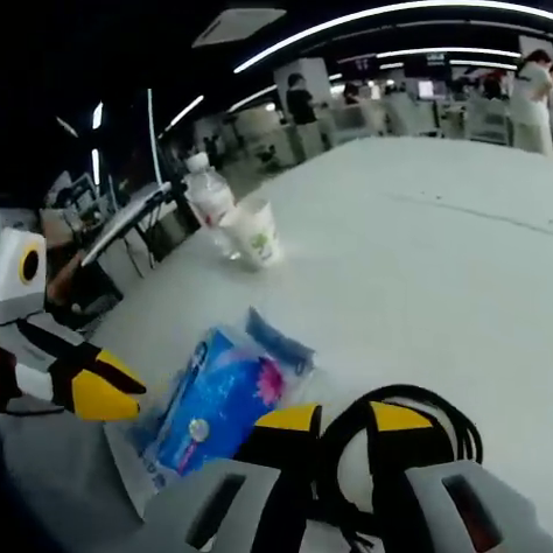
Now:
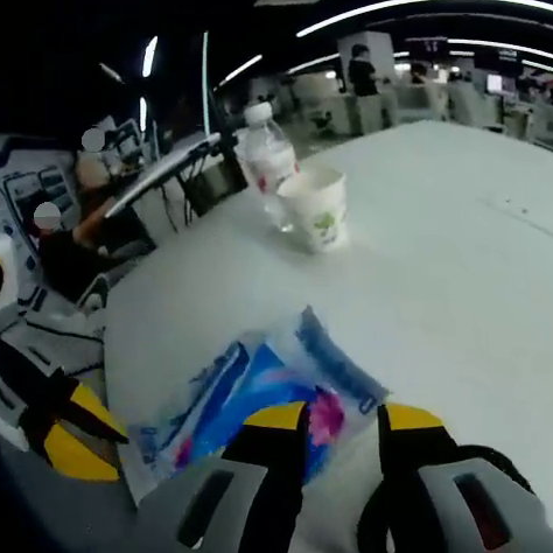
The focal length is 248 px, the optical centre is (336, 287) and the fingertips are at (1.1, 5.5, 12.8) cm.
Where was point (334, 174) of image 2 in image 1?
[261, 202]
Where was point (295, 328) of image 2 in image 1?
[245, 326]
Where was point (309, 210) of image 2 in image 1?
[246, 234]
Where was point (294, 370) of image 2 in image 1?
[243, 350]
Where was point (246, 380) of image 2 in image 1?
[207, 364]
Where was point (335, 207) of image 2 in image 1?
[265, 227]
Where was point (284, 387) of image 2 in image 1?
[238, 365]
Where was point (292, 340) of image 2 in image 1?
[243, 333]
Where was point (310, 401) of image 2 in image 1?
[258, 371]
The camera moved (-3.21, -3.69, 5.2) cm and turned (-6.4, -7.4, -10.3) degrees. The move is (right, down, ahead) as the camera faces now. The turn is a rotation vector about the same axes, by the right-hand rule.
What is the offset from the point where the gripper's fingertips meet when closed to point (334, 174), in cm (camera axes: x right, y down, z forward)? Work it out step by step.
Match in image 1: (261, 202)
Lens distortion: too large to triangulate
Depth ≈ 25.1 cm
Right of the camera ≈ -0.3 cm
Down from the camera ≈ -12.3 cm
Offset = (right, down, depth) - fingertips = (-0.3, -12.3, 25.1) - (1.1, 5.5, 12.8) = (-1.4, -17.8, 12.3) cm
Between the fingers? no
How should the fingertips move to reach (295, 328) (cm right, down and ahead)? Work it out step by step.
Match in image 1: (245, 326)
Lens distortion: small
Without the rotation = (245, 326) rotated by (6.4, 7.4, 10.3) degrees = (278, 284)
Shift in y = 284 - 328 = -44 px
Pixels from centre = 284 - 287 = -3 px
Depth = (focal length × move down - pixels from centre × move ahead) / shift = (248 × (-3.69) - (-3) × 5.2) / (-44) = (-915.12 - (-15.6)) / (-44) = -899.52 / (-44) = 20.4 cm
Right of the camera = (x - centre x) × depth / focal length = (295 - 336) × 20.4 / 248 = -3.4 cm
Down from the camera = (y - centre y) × depth / focal length = (328 - 287) × 20.4 / 248 = 3.4 cm
Offset = (right, down, depth) - fingertips = (-3.4, 3.4, 20.4) - (1.1, 5.5, 12.8) = (-4.5, -2.1, 7.6) cm
Between the fingers? no
